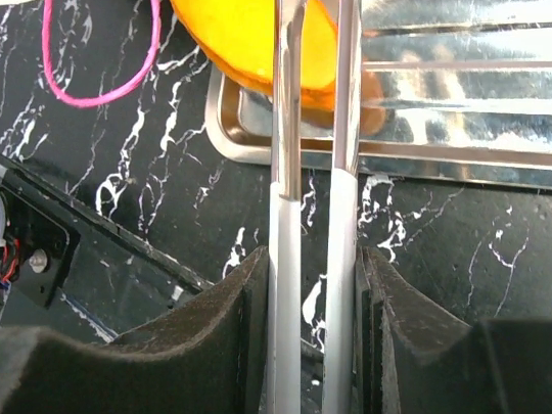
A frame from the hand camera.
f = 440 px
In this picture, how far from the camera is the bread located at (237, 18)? 25.0 cm.
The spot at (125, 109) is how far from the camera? 37.2 cm.
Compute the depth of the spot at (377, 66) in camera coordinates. 25.8 cm.
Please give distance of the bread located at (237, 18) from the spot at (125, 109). 15.9 cm.
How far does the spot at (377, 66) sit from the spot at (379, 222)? 9.3 cm.
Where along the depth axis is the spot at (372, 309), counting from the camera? 8.9 cm.
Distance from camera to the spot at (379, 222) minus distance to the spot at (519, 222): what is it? 4.0 cm.
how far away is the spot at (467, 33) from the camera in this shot 23.1 cm.
